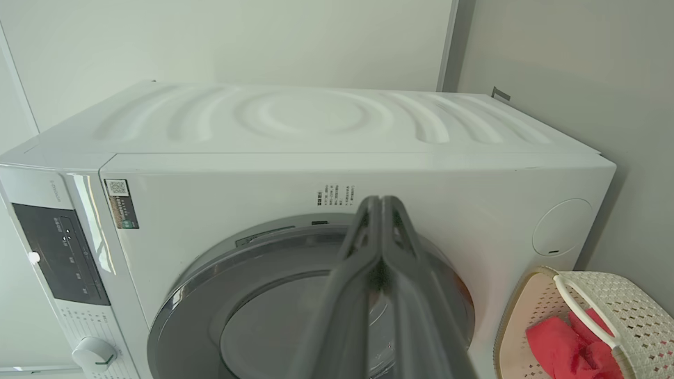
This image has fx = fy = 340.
Does this frame include the basket? yep
Less than 400 mm from the camera: is that where point 188,27 is? nope
